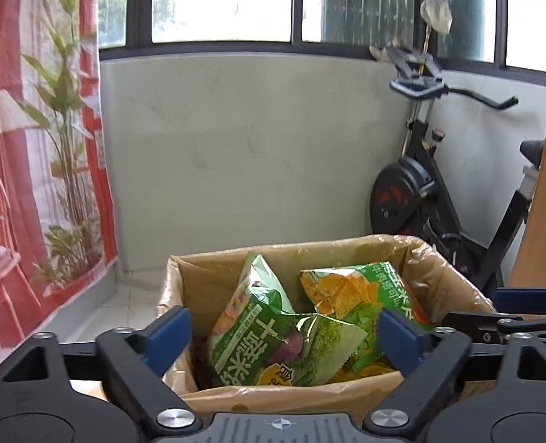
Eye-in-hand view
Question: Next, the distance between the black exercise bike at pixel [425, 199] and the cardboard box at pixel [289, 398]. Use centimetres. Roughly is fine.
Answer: 115 cm.

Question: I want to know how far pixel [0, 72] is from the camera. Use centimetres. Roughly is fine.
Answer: 63 cm.

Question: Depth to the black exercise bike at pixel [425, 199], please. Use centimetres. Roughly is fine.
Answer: 119 cm.

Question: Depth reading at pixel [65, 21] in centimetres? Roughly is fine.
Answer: 80 cm.

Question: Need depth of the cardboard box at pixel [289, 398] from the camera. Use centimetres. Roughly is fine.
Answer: 19 cm.

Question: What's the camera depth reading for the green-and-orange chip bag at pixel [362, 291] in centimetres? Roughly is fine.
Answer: 29 cm.

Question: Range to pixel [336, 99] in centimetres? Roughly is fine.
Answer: 146 cm.

